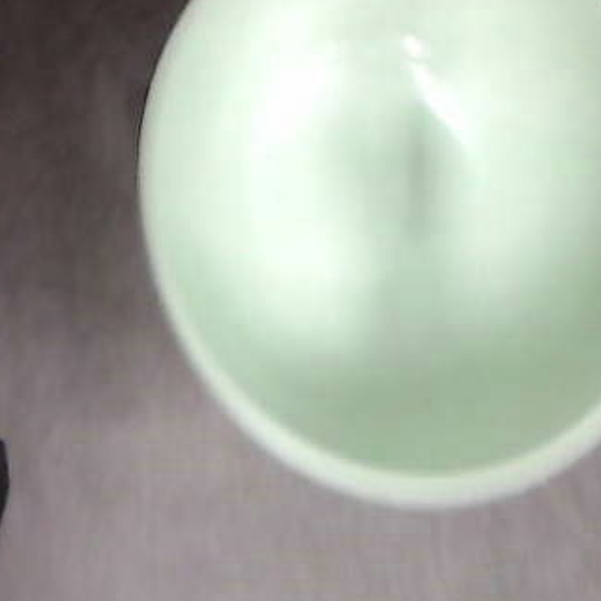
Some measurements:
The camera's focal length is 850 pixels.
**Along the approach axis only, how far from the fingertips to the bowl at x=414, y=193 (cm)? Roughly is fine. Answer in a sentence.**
Ignoring sideways offset, the bowl at x=414, y=193 is ahead of the fingertips along the gripper's pointing direction by 14 centimeters.

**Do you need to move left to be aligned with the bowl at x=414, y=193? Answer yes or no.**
No.

